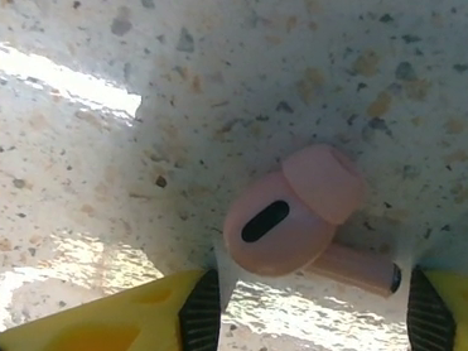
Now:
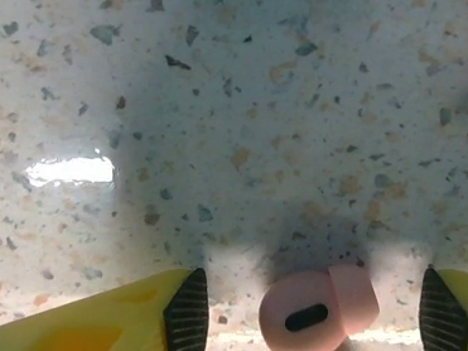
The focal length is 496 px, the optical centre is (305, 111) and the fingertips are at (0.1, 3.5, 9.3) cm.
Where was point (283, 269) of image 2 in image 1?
[253, 145]
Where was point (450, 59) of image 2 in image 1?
out of view
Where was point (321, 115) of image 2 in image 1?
out of view
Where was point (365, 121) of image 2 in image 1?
out of view
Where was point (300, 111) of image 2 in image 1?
out of view
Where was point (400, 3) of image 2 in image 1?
out of view
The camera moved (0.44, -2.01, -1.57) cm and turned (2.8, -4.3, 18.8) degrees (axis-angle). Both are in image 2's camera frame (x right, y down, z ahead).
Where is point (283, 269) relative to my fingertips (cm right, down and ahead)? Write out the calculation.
Match in image 1: (253, 145)
Lens distortion: small
Without the rotation = (253, 145) rotated by (-2.8, 4.3, -18.8) degrees = (307, 178)
Shift in y = 178 - 269 = -91 px
Pixels from centre = 178 - 111 = 67 px
Depth = (focal length × move down - pixels from centre × move ahead) / shift = (496 × (-2.01) - 67 × (-1.57)) / (-91) = (-996.96 - (-105.19)) / (-91) = -891.77 / (-91) = 9.8 cm
Right of the camera = (x - centre x) × depth / focal length = (283 - 305) × 9.8 / 496 = -0.4 cm
Down from the camera = (y - centre y) × depth / focal length = (269 - 111) × 9.8 / 496 = 3.1 cm
From the fingertips = (right, down, depth) - fingertips = (-0.4, 3.1, 9.8) - (0.1, 3.5, 9.3) = (-0.5, -0.4, 0.5) cm
Between the fingers? maybe
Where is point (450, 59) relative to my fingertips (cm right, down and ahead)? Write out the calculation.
Match in image 1: out of view, so can't triangulate
Depth ≈ 8.0 cm
Right of the camera = (x - centre x) × depth / focal length = (450 - 305) × 8.0 / 496 = 2.3 cm
Down from the camera = (y - centre y) × depth / focal length = (59 - 111) × 8.0 / 496 = -0.8 cm
From the fingertips = (right, down, depth) - fingertips = (2.3, -0.8, 8.0) - (0.1, 3.5, 9.3) = (2.2, -4.3, -1.3) cm
Between the fingers? no
